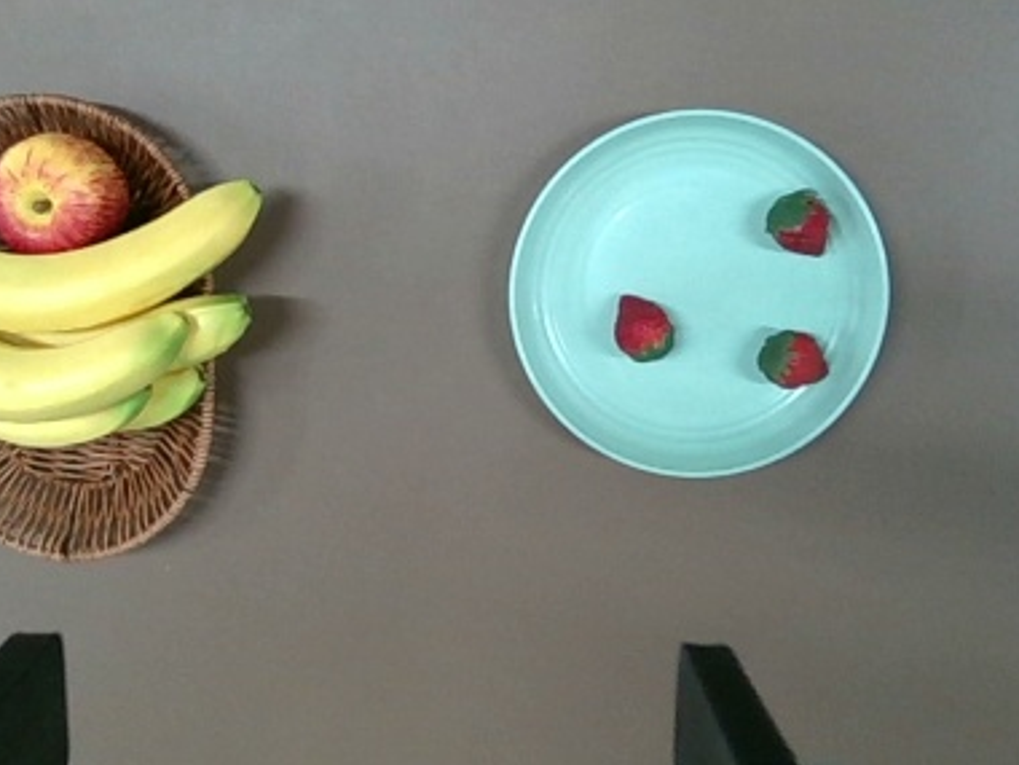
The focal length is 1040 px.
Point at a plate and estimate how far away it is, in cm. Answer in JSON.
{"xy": [652, 216], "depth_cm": 57.4}
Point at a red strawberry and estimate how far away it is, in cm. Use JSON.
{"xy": [639, 326], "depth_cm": 56.1}
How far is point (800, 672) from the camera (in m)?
0.604
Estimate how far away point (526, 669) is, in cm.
63.2
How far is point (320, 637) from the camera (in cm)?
65.3
